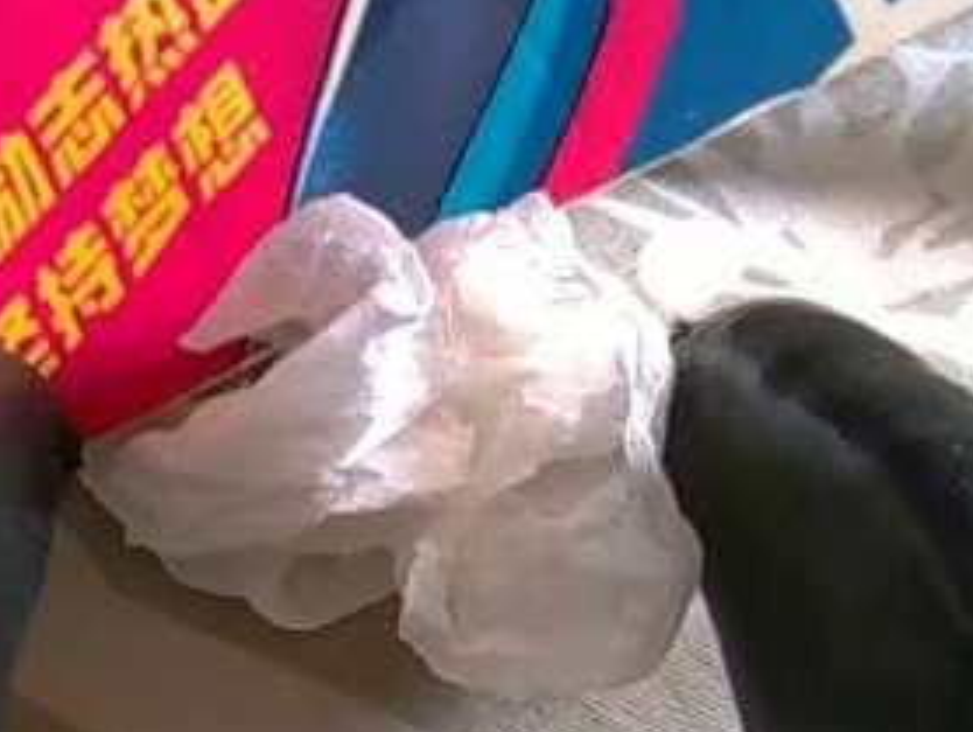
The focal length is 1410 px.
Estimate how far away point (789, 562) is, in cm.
8.2
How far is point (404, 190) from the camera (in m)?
0.112
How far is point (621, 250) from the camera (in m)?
0.114
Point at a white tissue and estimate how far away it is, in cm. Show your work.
Position in the image: (449, 432)
Endpoints: (365, 604), (492, 215)
Span in the image = √((492 − 365)² + (604 − 215)²) = 409 px
Physical span ≈ 3.0 cm
Distance = focal length × physical span / span in the image = 1410 × 3.0 / 409 = 10.3 cm
